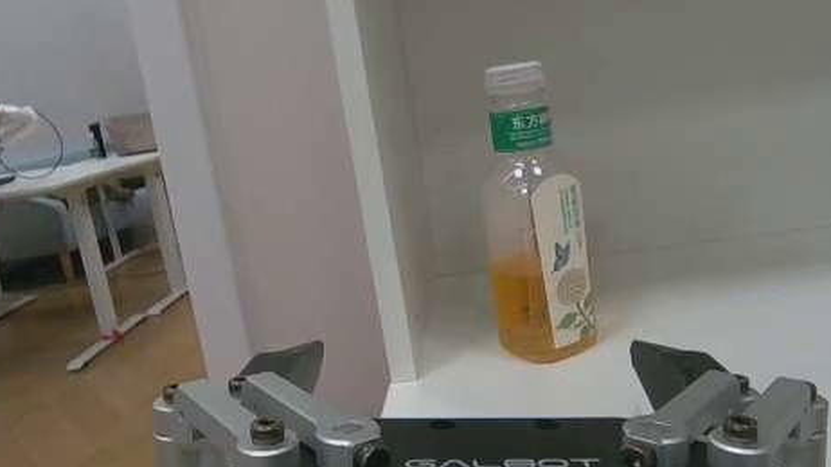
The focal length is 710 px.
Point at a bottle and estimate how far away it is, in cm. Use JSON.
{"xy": [535, 212], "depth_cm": 46.4}
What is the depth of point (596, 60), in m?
0.677
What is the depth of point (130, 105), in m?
5.733
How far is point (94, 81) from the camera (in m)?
5.370
